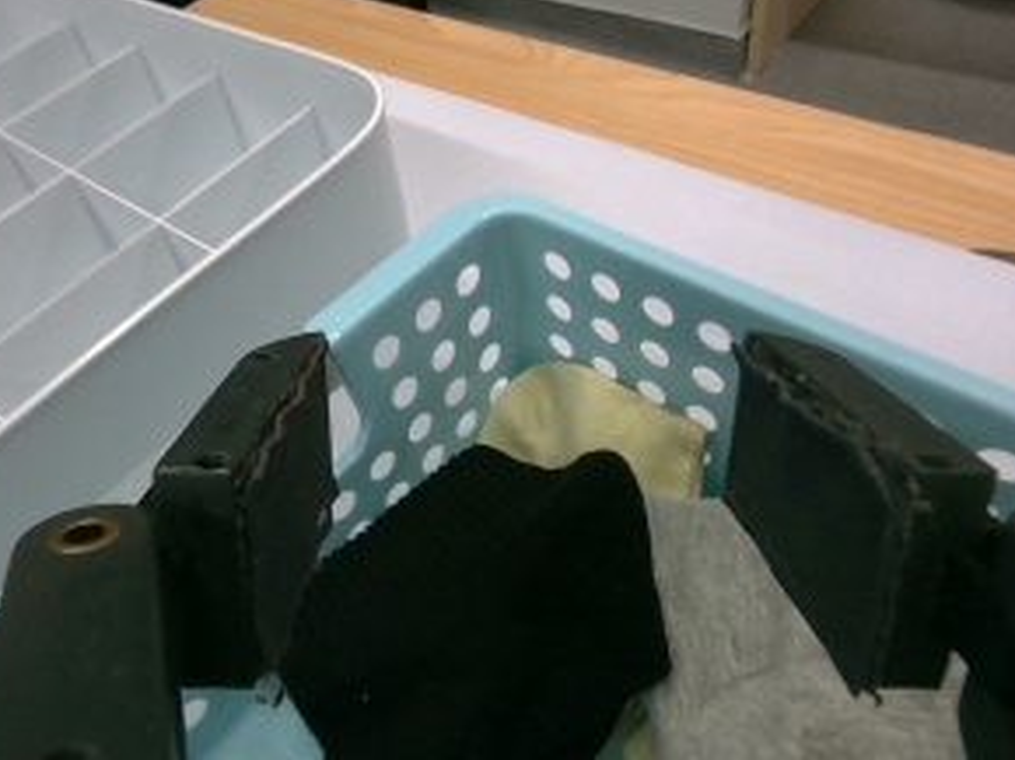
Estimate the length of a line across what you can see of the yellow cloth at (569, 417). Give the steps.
Actual span ≈ 6.4 cm
Edge pixels: (493, 400), (705, 448)
Span in the image = √((705 - 493)² + (448 - 400)²) = 217 px
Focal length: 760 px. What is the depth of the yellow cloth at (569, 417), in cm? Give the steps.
Depth = focal length · actual span / span in the image = 760 · 6.4 / 217 = 22.4 cm
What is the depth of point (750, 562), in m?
0.170
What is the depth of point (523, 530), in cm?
16.2
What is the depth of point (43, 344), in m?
0.245
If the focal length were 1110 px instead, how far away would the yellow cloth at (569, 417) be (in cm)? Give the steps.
Depth = focal length · actual span / span in the image = 1110 · 6.4 / 217 = 32.7 cm
